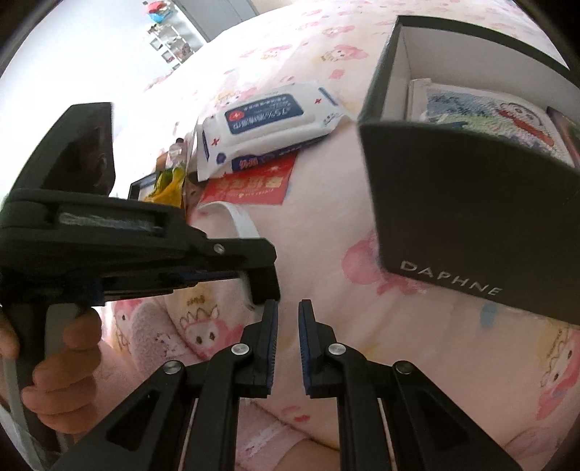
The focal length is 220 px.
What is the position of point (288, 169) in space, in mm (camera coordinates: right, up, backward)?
(2, 75, -205)

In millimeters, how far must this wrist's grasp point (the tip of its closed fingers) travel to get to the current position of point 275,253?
36

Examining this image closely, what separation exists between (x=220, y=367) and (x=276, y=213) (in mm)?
143

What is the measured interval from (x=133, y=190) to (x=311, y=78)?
33.2cm

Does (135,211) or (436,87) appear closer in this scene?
(135,211)

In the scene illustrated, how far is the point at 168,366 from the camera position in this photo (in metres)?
0.069

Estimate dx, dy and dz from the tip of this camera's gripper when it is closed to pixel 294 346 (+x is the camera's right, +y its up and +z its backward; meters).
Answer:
(0.005, -0.036, -0.024)

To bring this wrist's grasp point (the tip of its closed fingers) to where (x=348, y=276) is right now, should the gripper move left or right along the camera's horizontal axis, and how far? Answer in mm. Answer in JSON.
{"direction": "right", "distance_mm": 43}

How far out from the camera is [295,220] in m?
0.182

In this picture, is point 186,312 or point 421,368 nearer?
point 421,368

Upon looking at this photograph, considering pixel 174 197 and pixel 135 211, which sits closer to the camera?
pixel 135 211

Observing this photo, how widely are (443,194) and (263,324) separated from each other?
0.094 meters

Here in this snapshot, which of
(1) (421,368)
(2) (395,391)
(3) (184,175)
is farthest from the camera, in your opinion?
(3) (184,175)

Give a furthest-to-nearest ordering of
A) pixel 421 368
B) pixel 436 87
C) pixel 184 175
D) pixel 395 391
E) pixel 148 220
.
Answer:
pixel 184 175, pixel 436 87, pixel 421 368, pixel 148 220, pixel 395 391

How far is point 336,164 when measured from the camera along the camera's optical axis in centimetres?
18.7

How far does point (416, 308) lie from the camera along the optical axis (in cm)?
12.6

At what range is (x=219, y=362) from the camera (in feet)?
0.238

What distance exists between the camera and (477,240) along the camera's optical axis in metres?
0.073

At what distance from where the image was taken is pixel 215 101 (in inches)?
13.50

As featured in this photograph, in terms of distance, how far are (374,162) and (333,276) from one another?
0.098m

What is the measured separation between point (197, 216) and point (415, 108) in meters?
0.244

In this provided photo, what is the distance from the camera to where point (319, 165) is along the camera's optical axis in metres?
0.193

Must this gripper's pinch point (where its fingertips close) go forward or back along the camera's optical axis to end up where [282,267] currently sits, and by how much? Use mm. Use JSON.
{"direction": "forward", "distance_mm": 44}

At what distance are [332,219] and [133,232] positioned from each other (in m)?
0.137

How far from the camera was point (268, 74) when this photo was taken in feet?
1.055

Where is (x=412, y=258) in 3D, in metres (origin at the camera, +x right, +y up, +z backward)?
(0.073, -0.006, -0.114)

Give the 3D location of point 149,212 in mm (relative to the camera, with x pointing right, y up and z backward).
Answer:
(-56, 14, -79)
